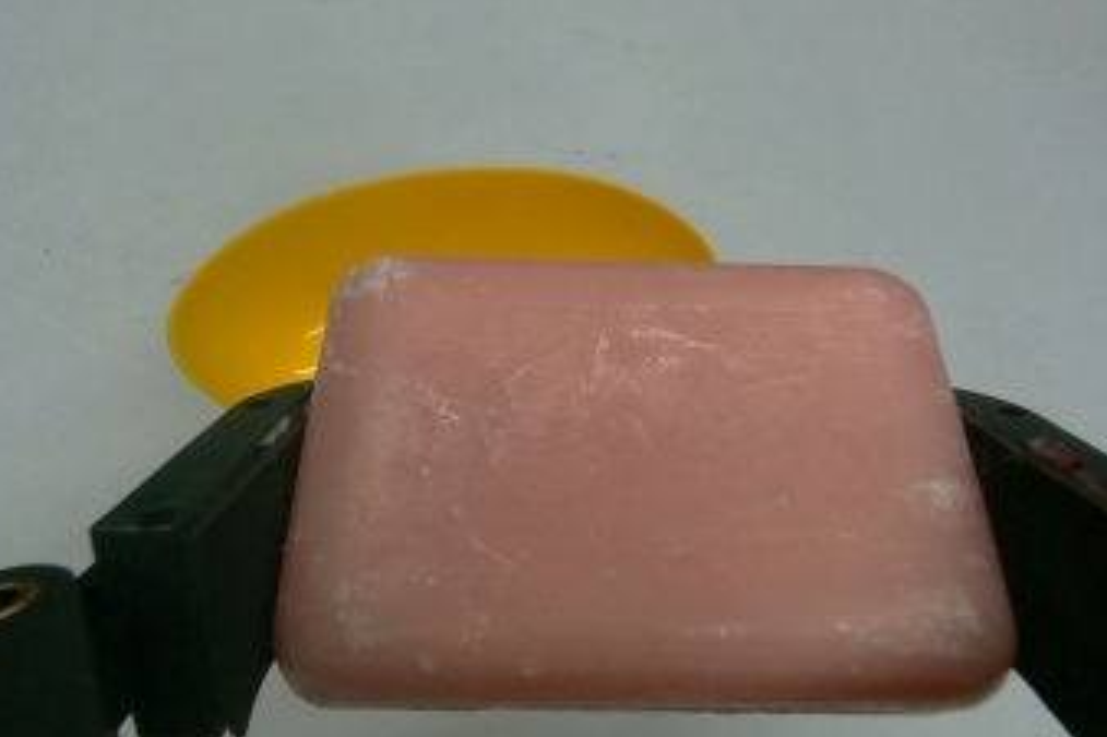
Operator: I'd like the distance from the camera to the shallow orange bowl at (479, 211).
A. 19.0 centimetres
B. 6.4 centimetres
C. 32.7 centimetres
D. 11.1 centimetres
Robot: A
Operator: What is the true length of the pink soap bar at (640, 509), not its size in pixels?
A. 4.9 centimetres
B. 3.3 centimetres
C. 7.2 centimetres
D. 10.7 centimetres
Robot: C
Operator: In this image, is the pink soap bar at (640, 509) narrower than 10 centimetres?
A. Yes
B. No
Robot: A
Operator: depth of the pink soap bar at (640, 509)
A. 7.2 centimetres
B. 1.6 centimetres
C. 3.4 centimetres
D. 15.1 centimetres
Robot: A
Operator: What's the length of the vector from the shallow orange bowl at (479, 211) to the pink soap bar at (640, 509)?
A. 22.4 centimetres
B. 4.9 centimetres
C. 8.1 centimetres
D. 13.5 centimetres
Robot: D
